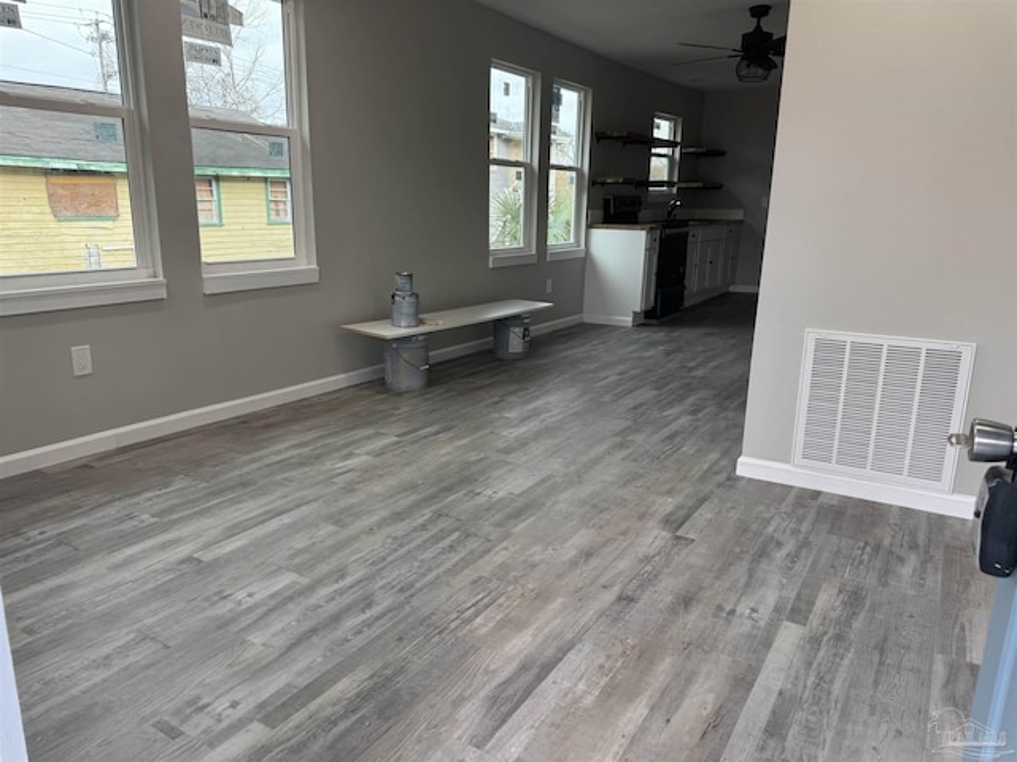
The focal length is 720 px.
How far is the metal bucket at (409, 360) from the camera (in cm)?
457.0
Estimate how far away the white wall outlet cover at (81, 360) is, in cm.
324.6
